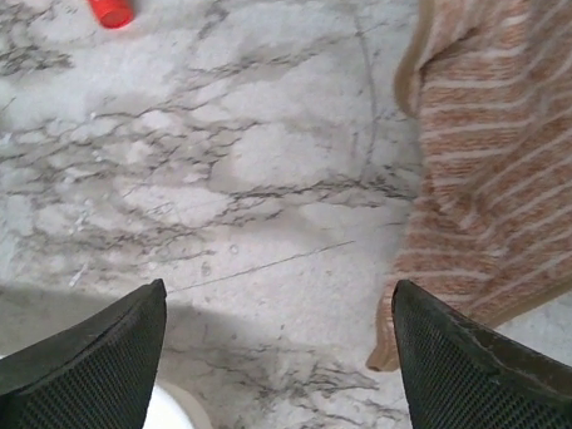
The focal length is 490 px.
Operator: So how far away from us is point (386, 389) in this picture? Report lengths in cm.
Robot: The camera sees point (386, 389) at a depth of 27.8 cm.
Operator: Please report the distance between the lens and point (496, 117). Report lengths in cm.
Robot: Along the camera's viewing axis, point (496, 117) is 24.3 cm out.
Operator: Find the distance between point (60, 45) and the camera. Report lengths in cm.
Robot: The camera's distance to point (60, 45) comes out to 37.1 cm.
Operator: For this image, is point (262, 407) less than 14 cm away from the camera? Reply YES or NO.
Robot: NO
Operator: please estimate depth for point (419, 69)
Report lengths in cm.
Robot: Relative to the camera, point (419, 69) sits at a depth of 25.6 cm.
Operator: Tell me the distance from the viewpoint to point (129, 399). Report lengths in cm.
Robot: From where the picture was taken, point (129, 399) is about 11.2 cm away.
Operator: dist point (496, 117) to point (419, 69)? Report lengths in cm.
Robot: The distance separating point (496, 117) and point (419, 69) is roughly 4.6 cm.
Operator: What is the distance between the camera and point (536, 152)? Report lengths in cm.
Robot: In this image, the depth of point (536, 152) is roughly 27.7 cm.
